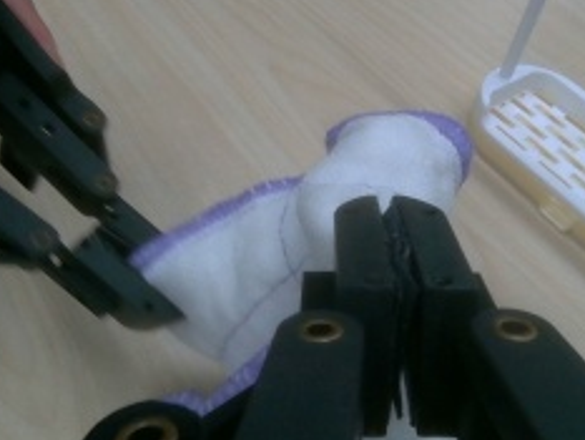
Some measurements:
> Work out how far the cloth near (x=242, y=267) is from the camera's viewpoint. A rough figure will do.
Roughly 16 cm from the viewpoint.
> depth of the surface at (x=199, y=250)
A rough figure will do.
Looks like 17 cm.
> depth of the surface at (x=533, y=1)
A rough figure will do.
Its depth is about 26 cm.
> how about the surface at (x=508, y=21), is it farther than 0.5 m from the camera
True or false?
False.
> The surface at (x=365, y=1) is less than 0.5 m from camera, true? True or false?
True.
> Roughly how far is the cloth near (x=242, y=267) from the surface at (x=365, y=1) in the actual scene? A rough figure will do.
They're about 29 cm apart.
